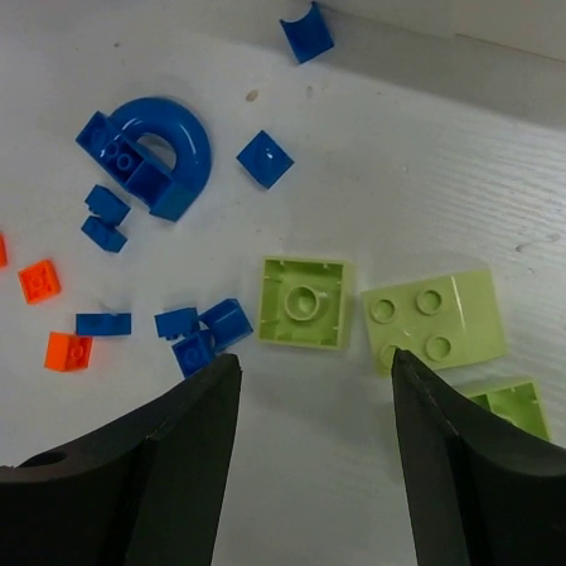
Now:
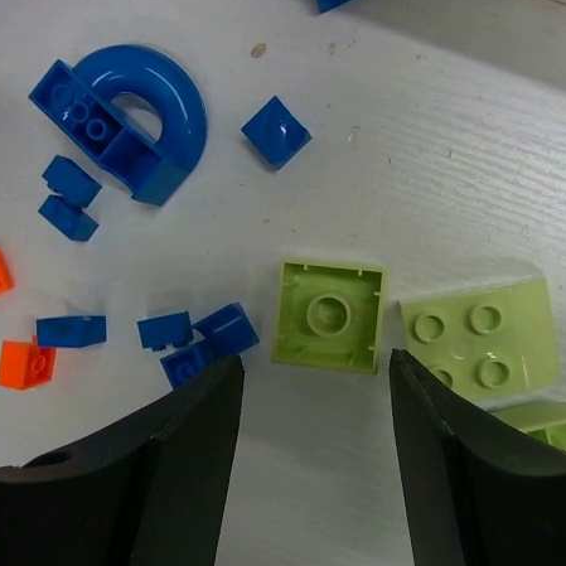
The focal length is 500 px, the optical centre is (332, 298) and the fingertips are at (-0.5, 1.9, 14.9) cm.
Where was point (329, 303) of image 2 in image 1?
[302, 292]
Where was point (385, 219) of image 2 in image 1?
[353, 225]
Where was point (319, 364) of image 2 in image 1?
[295, 343]
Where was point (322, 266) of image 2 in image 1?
[294, 261]
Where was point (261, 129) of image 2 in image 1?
[252, 156]
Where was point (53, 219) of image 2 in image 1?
[92, 235]
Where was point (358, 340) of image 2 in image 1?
[325, 322]
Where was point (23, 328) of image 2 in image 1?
[67, 323]
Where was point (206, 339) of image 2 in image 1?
[208, 329]
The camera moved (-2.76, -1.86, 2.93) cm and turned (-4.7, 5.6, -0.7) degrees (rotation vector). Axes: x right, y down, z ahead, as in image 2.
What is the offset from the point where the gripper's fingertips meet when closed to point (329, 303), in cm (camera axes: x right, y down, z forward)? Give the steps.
In image 1: (302, 292)
Lens distortion: small
Corrected for the turn = (302, 292) rotated by (4.7, -5.6, 0.7) degrees = (253, 250)
Shift in x = 253 - 329 = -76 px
Pixels from centre = 253 - 332 = -79 px
Depth = (focal length * move right - pixels from centre * move ahead) / shift = (500 * (-2.76) - (-79) * 2.93) / (-76) = (-1380 - (-231.47)) / (-76) = -1148.53 / (-76) = 15.1 cm
Right of the camera = (x - centre x) * depth / focal length = (329 - 332) * 15.1 / 500 = -0.1 cm
Down from the camera = (y - centre y) * depth / focal length = (303 - 298) * 15.1 / 500 = 0.2 cm
From the fingertips = (right, down, depth) - fingertips = (-0.1, 0.2, 15.1) - (-0.5, 1.9, 14.9) = (0.4, -1.7, 0.2) cm
Is that point where the fingertips would close? maybe
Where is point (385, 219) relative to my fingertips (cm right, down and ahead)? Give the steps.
In image 1: (353, 225)
Lens distortion: small
Corrected for the turn = (353, 225) rotated by (4.7, -5.6, 0.7) degrees = (305, 182)
Shift in x = 305 - 385 = -80 px
Pixels from centre = 305 - 332 = -27 px
Depth = (focal length * move right - pixels from centre * move ahead) / shift = (500 * (-2.76) - (-27) * 2.93) / (-80) = (-1380 - (-79.11)) / (-80) = -1300.89 / (-80) = 16.3 cm
Right of the camera = (x - centre x) * depth / focal length = (385 - 332) * 16.3 / 500 = 1.7 cm
Down from the camera = (y - centre y) * depth / focal length = (219 - 298) * 16.3 / 500 = -2.6 cm
From the fingertips = (right, down, depth) - fingertips = (1.7, -2.6, 16.3) - (-0.5, 1.9, 14.9) = (2.2, -4.5, 1.4) cm
Is that point where the fingertips would close? no
